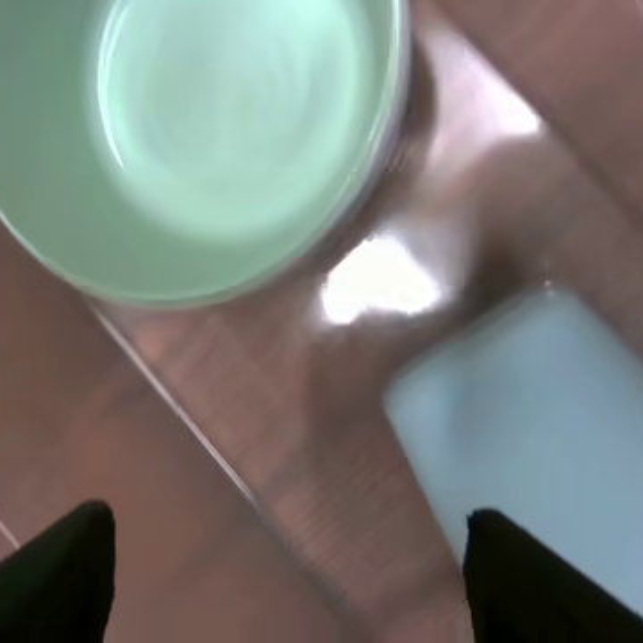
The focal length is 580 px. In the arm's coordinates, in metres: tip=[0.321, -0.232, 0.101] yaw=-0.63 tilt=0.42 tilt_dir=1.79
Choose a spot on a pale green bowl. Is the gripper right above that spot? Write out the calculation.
Pale green bowl: pixel (20, 45)
Going straight down, the gripper lands at: (393, 370)
Gap right in the picture ≈ -0.107 m
Gap up in the picture ≈ 0.100 m
Picture right, in the arm's axes = (cos(yaw), sin(yaw)) = (cos(-0.63), sin(-0.63)) = (0.808, -0.589)
Picture up, in the arm's axes = (-sin(yaw), cos(yaw)) = (0.589, 0.808)
Move = gap right × picture right + gap up × picture up = -0.107 × (0.808, -0.589) + 0.100 × (0.589, 0.808) = (-0.028, 0.144) m
New position = tip + move = (0.321, -0.232) + (-0.028, 0.144) = (0.293, -0.088) m
Distance to move = √((-0.028)² + 0.144²) = 0.147 m
Lined up (within 0.02 m)? 0.147 ≥ 0.02, so no
